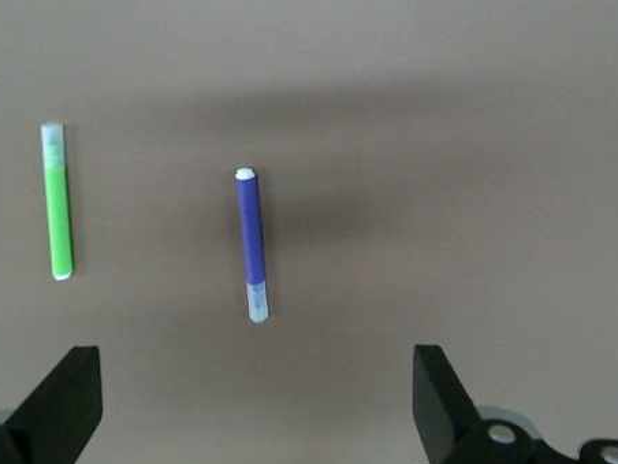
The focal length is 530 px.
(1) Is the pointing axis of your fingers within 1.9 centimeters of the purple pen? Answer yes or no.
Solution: no
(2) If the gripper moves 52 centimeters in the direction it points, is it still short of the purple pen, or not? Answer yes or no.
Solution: no
